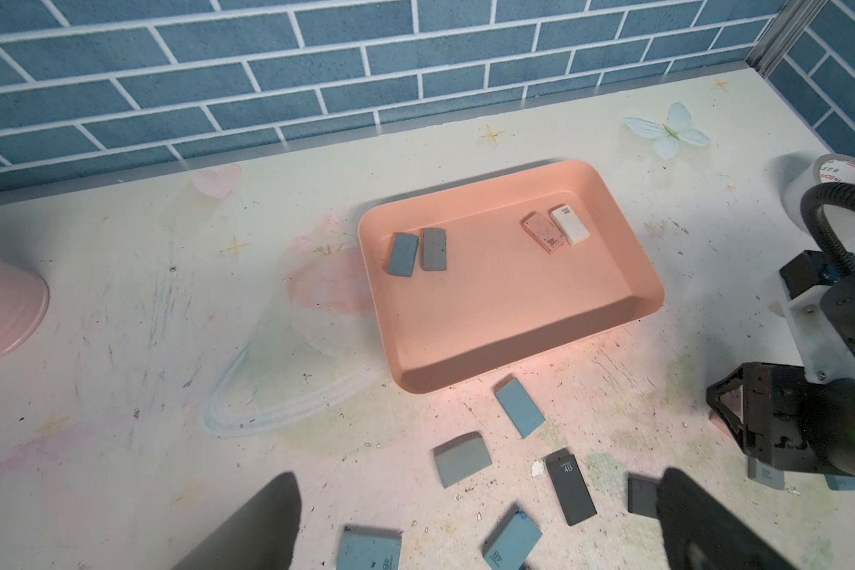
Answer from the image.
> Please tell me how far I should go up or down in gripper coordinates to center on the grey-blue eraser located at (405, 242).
down by 65 mm
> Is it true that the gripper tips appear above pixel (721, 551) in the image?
yes
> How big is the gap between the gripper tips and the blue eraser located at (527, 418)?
approximately 246 mm
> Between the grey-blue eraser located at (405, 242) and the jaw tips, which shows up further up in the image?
the grey-blue eraser located at (405, 242)
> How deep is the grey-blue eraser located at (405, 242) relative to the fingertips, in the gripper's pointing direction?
approximately 299 mm
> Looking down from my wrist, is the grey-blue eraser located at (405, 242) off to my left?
yes
